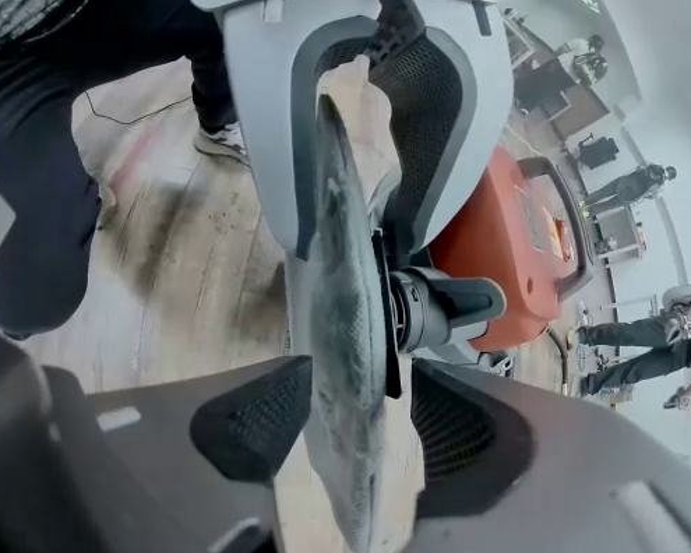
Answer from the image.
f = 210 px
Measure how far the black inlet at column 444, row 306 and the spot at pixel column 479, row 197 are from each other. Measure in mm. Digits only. 86
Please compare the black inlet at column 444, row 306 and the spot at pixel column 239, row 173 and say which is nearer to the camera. black inlet at column 444, row 306
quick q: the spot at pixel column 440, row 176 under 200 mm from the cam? yes
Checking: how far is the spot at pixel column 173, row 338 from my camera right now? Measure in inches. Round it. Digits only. 16
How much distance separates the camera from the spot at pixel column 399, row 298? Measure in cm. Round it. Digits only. 14
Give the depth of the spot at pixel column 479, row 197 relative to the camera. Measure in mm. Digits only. 132
